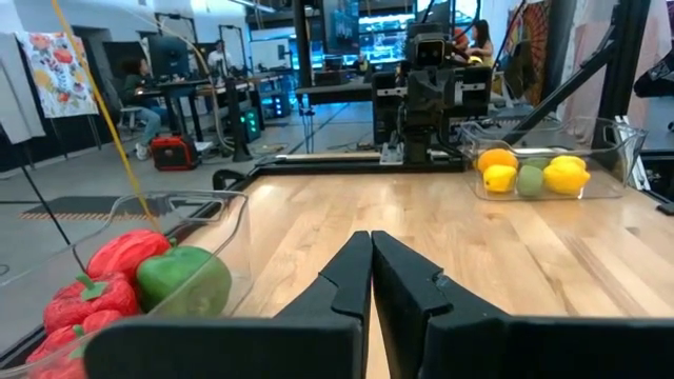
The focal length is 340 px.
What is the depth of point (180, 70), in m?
3.98
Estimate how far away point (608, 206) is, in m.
0.52
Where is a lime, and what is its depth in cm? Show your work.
Location: (532, 174)
Edges: (529, 165), (529, 196)
Size in the image = 196 − 165 = 31 px
Physical size ≈ 5.2 cm
Depth = focal length × physical size / size in the image = 340 × 5.2 / 31 = 57.0 cm
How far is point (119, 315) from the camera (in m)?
0.27
